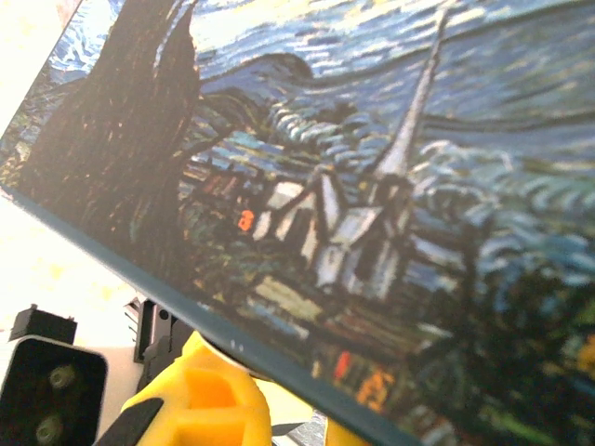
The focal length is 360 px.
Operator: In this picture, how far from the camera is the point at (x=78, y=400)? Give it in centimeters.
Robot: 14.5 centimeters
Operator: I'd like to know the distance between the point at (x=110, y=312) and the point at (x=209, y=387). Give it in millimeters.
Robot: 681 millimeters
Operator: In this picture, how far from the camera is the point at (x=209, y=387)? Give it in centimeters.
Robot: 7.3 centimeters
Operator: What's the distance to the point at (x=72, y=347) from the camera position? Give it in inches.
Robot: 5.9 inches
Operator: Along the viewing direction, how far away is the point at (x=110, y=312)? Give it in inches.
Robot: 25.8 inches
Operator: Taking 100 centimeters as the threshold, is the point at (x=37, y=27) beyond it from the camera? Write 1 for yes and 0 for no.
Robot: 0
